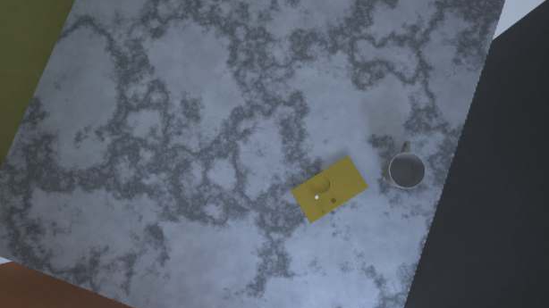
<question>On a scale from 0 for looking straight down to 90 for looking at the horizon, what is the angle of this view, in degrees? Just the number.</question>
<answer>6</answer>
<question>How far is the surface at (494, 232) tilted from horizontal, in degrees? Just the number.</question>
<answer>90</answer>
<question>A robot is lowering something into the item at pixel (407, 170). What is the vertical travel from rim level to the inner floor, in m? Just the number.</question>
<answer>0.071</answer>
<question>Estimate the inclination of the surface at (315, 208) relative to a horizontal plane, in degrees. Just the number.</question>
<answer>0</answer>
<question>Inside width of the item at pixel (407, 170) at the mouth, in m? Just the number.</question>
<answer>0.078</answer>
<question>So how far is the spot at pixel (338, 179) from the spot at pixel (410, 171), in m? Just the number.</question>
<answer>0.177</answer>
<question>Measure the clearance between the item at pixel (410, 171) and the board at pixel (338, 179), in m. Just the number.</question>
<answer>0.046</answer>
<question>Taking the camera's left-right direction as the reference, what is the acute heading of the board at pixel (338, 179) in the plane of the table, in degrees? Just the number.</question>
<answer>31</answer>
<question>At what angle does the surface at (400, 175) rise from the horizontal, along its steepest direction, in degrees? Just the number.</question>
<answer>0</answer>
